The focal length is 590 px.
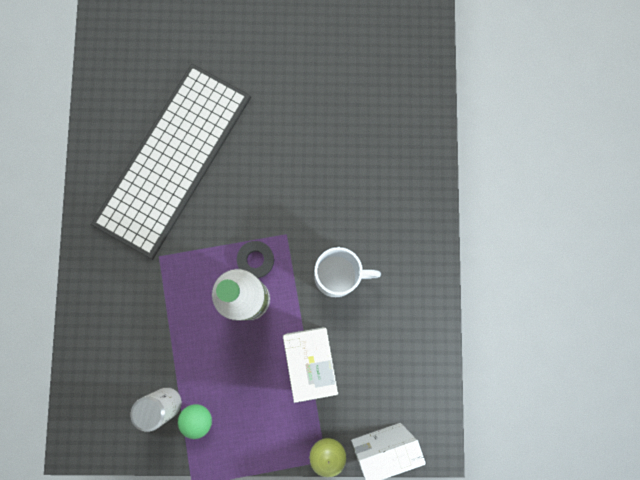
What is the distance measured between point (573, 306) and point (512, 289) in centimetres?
19.7

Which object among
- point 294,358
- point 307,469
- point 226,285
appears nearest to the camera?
point 226,285

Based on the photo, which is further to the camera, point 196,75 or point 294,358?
point 196,75

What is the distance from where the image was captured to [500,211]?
1891mm

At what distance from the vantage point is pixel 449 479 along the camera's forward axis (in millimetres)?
1776

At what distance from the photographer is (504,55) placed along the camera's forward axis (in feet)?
6.442

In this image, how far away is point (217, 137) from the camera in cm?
111.1

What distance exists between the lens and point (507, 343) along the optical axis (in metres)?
1.835

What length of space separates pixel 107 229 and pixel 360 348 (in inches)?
20.02

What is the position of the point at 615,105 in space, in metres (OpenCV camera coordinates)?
(0.969, -0.441, 1.949)

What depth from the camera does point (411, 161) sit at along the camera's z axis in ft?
3.701

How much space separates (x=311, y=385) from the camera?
91.1 cm

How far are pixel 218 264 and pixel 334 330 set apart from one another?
0.802 feet

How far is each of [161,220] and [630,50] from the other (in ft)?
5.583

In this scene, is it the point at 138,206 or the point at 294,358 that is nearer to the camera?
the point at 294,358

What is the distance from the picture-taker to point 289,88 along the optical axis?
1.142 meters

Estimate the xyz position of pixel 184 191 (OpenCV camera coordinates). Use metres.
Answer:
(-0.249, -0.089, 1.093)

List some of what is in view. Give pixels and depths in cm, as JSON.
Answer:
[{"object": "keyboard", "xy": [171, 161], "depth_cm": 110.0}, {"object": "box", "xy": [310, 364], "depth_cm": 91.5}]
